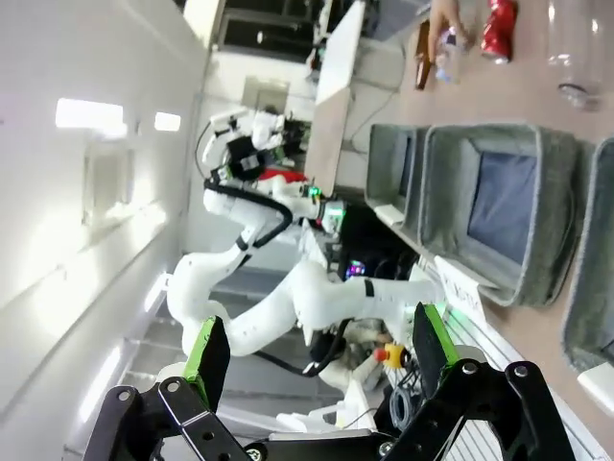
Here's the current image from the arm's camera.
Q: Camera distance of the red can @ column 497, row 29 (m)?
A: ~0.46 m
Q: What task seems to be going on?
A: A robot seems to be set up to sort cans and bottles into baskets.
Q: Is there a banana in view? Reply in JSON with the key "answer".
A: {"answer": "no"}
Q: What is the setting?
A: It is an indoor robotics lab or workshop with white walls and bright ceiling lights.
